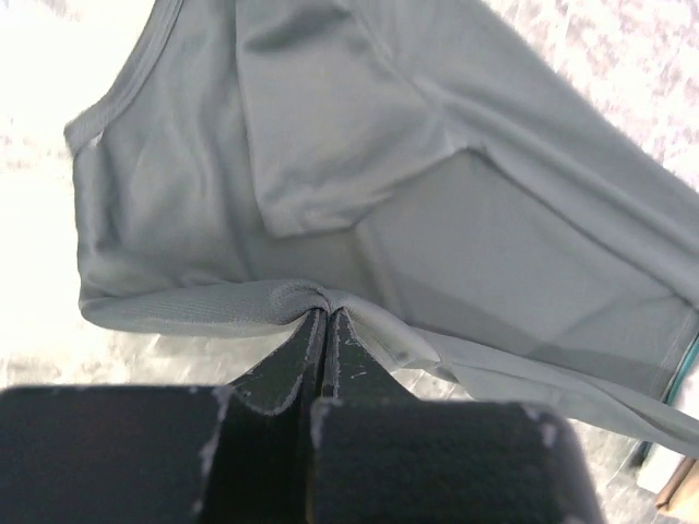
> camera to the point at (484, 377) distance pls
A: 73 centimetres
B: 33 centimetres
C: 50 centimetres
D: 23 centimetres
B
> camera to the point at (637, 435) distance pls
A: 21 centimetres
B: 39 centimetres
B
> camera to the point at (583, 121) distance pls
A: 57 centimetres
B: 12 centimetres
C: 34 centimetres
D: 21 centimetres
C
